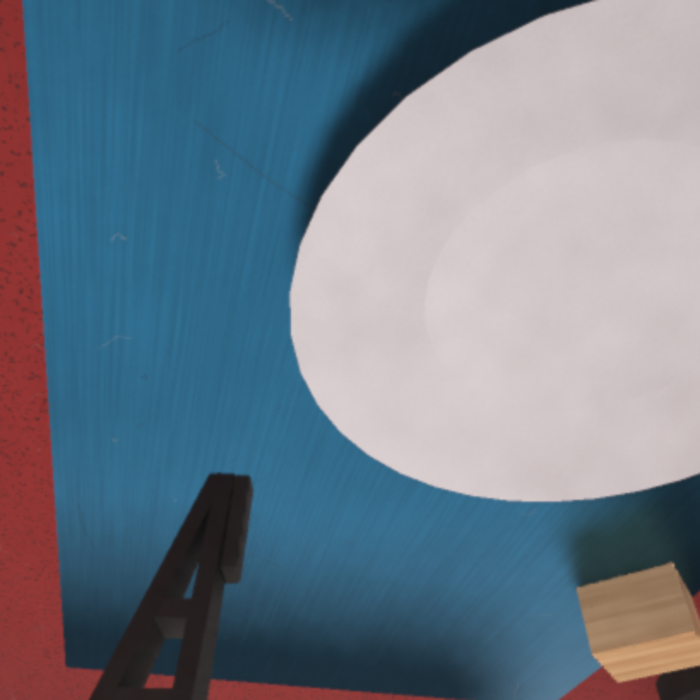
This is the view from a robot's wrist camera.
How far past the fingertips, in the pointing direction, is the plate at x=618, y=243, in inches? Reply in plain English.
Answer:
The approach-axis offset between the TCP and the plate at x=618, y=243 is 3.8 inches.
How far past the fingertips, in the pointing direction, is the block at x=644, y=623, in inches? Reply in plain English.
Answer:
The approach-axis offset between the TCP and the block at x=644, y=623 is 2.9 inches.
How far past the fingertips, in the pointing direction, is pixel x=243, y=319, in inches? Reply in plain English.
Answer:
The approach-axis offset between the TCP and pixel x=243, y=319 is 3.8 inches.
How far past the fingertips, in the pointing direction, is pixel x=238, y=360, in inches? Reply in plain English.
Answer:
The approach-axis offset between the TCP and pixel x=238, y=360 is 3.8 inches.
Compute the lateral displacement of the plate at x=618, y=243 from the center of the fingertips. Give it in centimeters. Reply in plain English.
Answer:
Laterally, the plate at x=618, y=243 lies away from the gripper tips by 4.1 centimeters to the right.
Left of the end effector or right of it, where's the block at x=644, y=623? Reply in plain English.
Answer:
To grasp the block at x=644, y=623, the jaws have to slide right.
